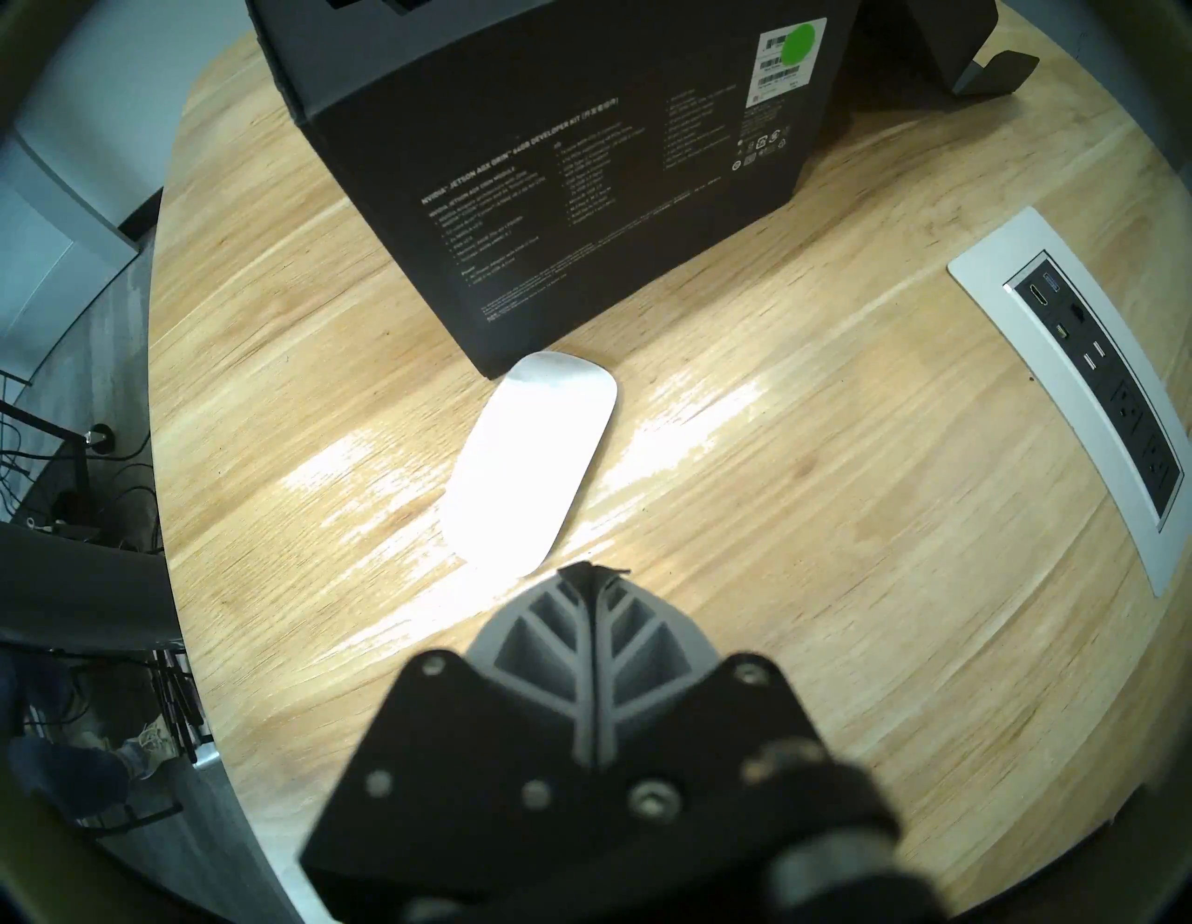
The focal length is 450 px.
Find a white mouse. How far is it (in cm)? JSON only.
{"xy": [531, 444], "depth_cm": 20.9}
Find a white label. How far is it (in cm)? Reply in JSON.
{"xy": [784, 62], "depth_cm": 15.2}
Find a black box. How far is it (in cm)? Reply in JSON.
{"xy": [540, 155], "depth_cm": 13.8}
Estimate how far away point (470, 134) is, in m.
0.118
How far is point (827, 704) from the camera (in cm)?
18.2
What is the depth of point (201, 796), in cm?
83.5
